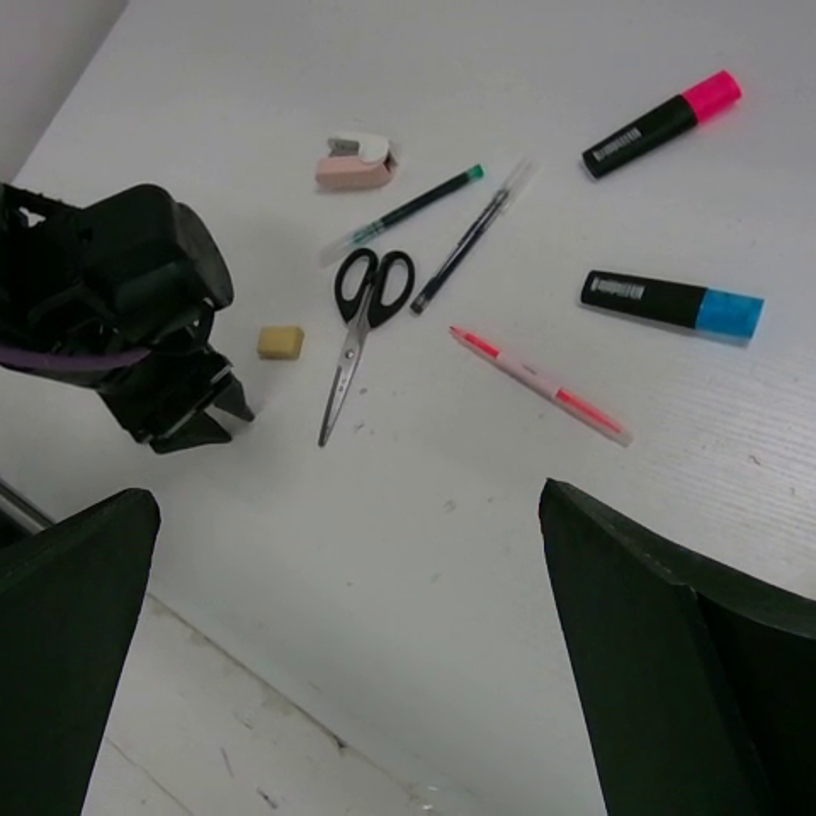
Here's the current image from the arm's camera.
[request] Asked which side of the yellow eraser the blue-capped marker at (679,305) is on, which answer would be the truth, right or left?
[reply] Right.
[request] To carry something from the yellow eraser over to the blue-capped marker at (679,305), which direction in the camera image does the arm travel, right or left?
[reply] Right.
